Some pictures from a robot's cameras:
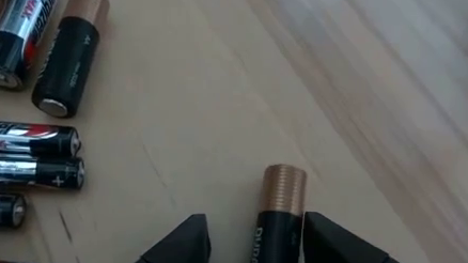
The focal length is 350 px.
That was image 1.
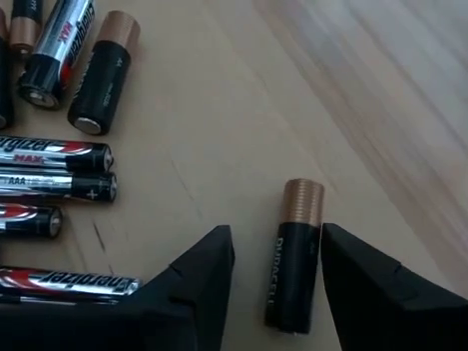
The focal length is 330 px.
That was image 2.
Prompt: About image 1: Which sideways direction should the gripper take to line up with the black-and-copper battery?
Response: left

